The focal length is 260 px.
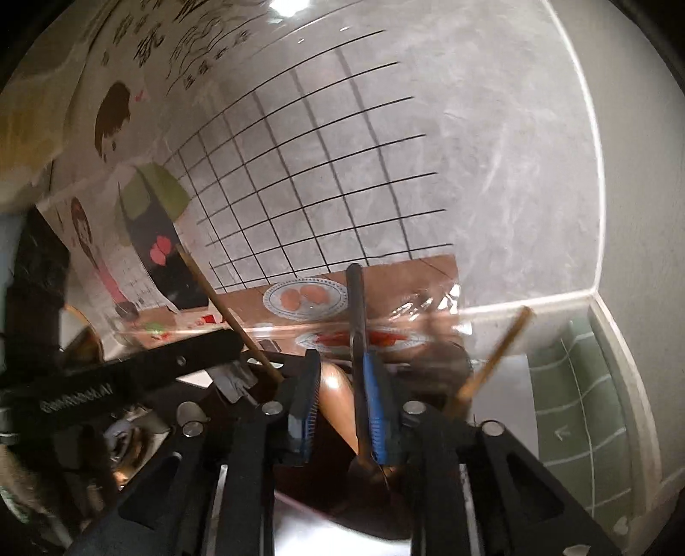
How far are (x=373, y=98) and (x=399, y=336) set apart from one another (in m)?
0.220

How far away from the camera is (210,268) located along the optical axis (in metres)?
0.317

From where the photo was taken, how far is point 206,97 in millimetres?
181

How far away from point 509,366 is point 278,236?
26.6 cm

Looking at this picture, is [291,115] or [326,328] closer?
[291,115]

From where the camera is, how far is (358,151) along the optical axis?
184mm

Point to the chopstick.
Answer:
(227, 317)

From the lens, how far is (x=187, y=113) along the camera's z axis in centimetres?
19.5

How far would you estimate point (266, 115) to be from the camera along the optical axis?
0.604 ft

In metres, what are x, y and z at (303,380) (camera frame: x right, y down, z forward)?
(-0.014, 0.034, 0.096)

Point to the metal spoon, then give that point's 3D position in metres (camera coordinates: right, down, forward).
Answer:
[358, 324], at (0.009, 0.018, 0.141)

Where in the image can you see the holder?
(432, 359)

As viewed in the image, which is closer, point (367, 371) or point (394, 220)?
point (367, 371)

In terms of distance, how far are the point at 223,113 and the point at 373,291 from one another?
0.232m

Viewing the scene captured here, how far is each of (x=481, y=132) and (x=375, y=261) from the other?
0.145 metres

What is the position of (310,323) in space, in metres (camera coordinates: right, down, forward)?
(-0.037, 0.039, 0.309)

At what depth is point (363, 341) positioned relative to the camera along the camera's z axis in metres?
0.136

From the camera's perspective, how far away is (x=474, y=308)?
22.7 cm

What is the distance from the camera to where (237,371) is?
0.172m

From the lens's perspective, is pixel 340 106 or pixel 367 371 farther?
pixel 340 106
